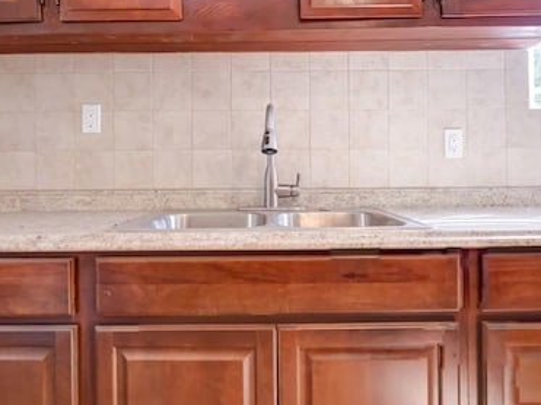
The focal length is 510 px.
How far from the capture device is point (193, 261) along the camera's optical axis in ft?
3.90

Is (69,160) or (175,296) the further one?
(69,160)

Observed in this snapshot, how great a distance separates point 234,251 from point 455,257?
511 mm

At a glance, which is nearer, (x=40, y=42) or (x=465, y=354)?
(x=465, y=354)

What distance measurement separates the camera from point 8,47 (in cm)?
170

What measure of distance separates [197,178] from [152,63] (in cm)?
45

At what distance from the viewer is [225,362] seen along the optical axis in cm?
120

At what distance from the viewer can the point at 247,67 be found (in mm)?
1824

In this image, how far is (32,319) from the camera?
47.4 inches

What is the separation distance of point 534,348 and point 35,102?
1.73 meters

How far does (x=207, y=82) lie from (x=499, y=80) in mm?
1052

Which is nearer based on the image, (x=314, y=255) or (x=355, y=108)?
(x=314, y=255)

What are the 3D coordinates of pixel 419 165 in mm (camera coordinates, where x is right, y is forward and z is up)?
(537, 1847, 136)

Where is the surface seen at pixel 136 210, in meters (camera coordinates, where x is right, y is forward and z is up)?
(-0.47, 1.81, -0.03)

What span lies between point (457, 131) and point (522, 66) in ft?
1.09

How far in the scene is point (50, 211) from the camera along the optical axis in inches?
70.8

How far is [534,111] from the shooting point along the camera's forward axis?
72.2 inches

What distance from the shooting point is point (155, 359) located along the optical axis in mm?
1199

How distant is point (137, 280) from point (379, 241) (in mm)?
563

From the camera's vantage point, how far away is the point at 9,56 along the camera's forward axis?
5.92ft

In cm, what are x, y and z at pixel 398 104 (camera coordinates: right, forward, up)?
(46, 183, 36)
